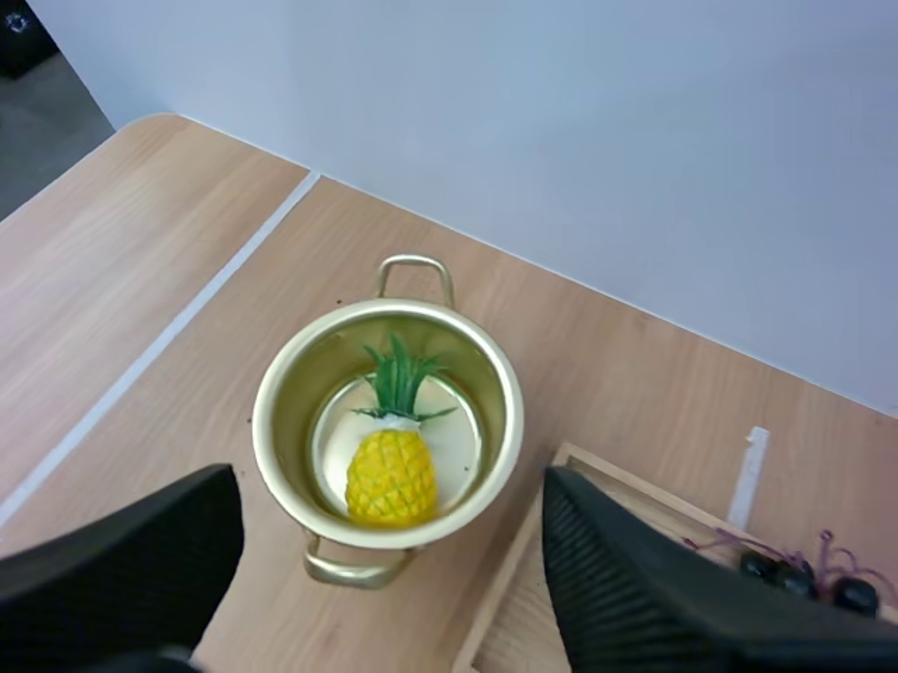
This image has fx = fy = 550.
(1) Is the width of the gold pot at (303, 442) above 30 centimeters? True or false?
Solution: false
(2) what depth is the gold pot at (303, 442) at
No need to be exact.
Solution: 38 centimeters
(3) How much distance separates the camera from the pineapple at (390, 477)? No need to be exact.
Solution: 33 centimeters
